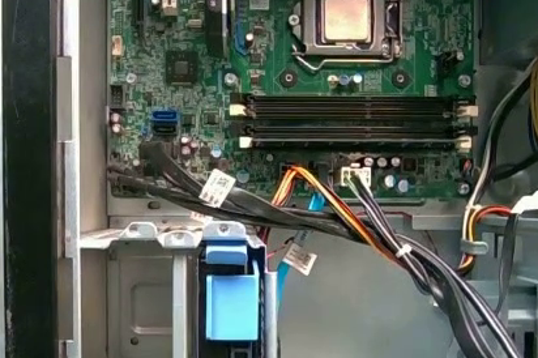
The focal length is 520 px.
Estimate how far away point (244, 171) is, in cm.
33.8
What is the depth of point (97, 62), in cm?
32.5
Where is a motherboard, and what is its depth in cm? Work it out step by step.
Position in the image: (290, 32)
Edges: (111, 50), (473, 50)
Span in pixels = 473 - 111 = 362 px
Real span ≈ 24.1 cm
Depth = focal length × real span / span in pixels = 520 × 24.1 / 362 = 34.6 cm
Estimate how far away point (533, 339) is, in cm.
35.3
